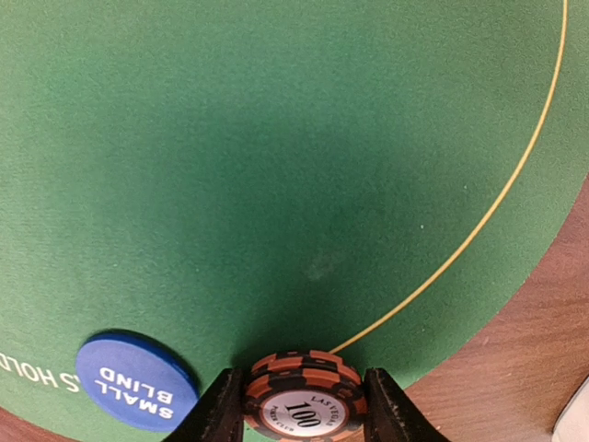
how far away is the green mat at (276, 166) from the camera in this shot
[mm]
76 mm
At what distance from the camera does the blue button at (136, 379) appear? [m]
0.087 m
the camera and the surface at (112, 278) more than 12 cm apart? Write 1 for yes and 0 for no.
0
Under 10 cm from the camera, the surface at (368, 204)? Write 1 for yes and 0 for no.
1
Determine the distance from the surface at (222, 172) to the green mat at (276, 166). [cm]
1.4 cm
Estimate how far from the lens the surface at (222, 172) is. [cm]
7.5 cm
